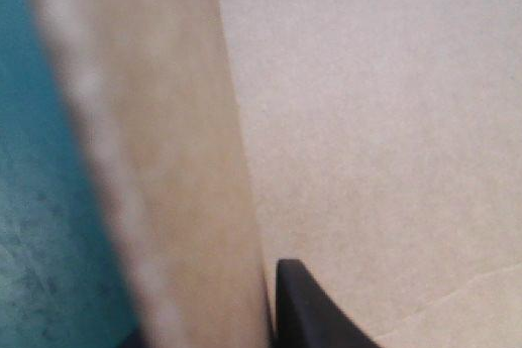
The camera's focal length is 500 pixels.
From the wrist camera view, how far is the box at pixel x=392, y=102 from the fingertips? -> Approximately 8.9 cm.
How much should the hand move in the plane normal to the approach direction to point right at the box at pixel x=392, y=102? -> Right: 5.2 cm and up: 3.3 cm.
